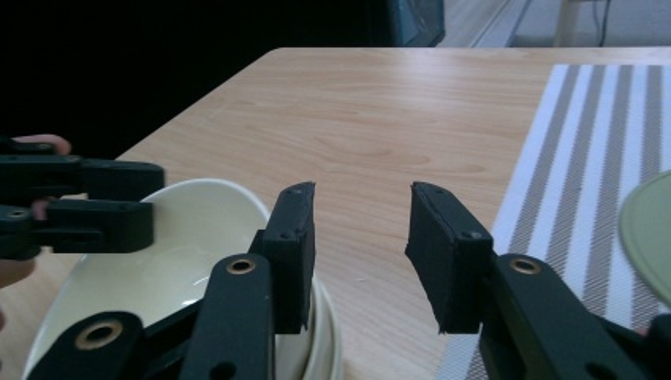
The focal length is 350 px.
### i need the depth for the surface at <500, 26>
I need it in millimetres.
about 2011 mm

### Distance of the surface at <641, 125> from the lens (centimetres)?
about 29.3 cm

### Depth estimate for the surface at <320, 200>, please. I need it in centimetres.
about 32.1 cm

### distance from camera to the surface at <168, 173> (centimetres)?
about 42.4 cm

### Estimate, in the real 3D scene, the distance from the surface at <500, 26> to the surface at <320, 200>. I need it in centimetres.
about 218.7 cm

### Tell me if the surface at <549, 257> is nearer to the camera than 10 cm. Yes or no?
no

